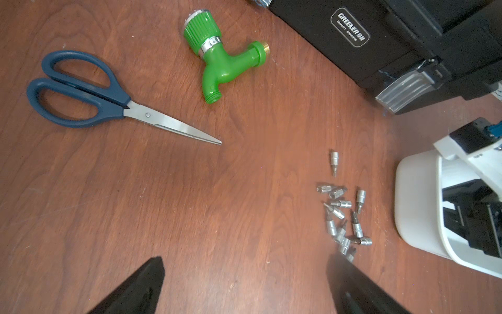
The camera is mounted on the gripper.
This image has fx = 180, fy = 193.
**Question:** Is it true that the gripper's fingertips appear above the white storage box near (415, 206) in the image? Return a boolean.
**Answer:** false

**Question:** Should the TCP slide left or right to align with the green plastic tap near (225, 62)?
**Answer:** left

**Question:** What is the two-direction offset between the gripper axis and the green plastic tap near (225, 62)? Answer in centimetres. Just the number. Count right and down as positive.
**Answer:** -2.5, -9.2

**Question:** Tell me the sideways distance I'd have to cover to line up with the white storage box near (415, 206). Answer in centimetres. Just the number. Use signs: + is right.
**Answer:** +24.9

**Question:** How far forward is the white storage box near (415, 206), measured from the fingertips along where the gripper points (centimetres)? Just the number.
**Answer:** 14.1

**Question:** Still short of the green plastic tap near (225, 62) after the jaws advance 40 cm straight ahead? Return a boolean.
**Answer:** false

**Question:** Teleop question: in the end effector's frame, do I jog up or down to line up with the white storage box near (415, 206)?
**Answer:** down

